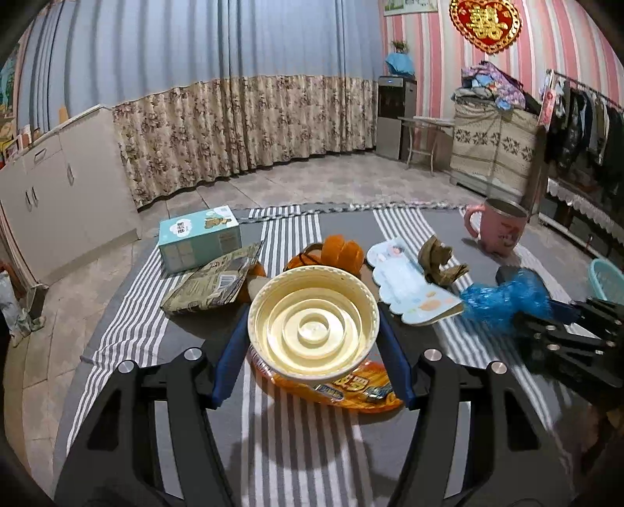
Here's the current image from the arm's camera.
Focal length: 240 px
how far away is the surface at <404, 351> from the camera in this shot
A. 7.4 cm
B. 13.1 cm
C. 40.8 cm
D. 23.1 cm
Answer: A
distance from camera to the surface at <266, 396>?
A. 25.2 cm
B. 15.7 cm
Answer: B
Compute the depth of the surface at <304, 252> in camera coordinates.
A. 127.5 cm
B. 14.3 cm
C. 29.6 cm
D. 61.4 cm
Answer: C
Say whether the surface at <373, 417> is located less than 30 cm from the camera that shot this.
A. No
B. Yes
Answer: B
Which of the surface at <429, 184> and the surface at <419, 325> is at the front, depth-wise?
A. the surface at <429, 184>
B. the surface at <419, 325>
Answer: B
Check whether the distance from the camera to the surface at <158, 344> is below 10 cm.
A. Yes
B. No
Answer: B
Compute the norm of the vector from the surface at <373, 417> to the surface at <419, 325>.
A. 27.3 cm
B. 4.3 cm
C. 8.0 cm
D. 14.8 cm
Answer: C
